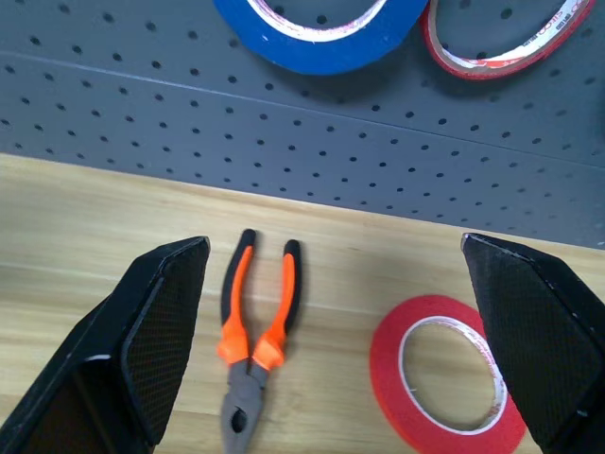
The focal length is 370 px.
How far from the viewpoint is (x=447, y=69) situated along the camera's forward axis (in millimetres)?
217

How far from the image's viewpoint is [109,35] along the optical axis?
23.3cm

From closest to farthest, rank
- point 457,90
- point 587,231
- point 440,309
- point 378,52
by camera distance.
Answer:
point 378,52, point 457,90, point 440,309, point 587,231

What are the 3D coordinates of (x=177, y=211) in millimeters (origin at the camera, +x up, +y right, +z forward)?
(13, -99, 307)

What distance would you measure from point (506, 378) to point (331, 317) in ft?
0.665

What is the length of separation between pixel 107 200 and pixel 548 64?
0.331 metres

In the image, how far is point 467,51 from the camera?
0.221 m

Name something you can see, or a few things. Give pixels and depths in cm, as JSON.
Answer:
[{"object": "red tape", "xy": [446, 383], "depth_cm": 26.7}, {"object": "pliers", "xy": [270, 352], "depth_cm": 24.9}]

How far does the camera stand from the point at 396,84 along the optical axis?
25.0 cm

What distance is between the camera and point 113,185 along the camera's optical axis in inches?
12.18

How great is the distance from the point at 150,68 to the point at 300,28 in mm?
108

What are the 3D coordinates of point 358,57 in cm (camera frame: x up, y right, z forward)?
(9.8, 3.6, 21.3)

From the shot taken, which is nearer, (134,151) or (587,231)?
(134,151)

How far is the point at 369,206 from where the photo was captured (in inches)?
14.00

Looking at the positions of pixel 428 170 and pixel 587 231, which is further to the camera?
pixel 587 231

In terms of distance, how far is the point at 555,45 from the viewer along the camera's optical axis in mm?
214

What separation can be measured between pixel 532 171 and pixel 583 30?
124 mm

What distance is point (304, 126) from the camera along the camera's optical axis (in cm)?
28.5
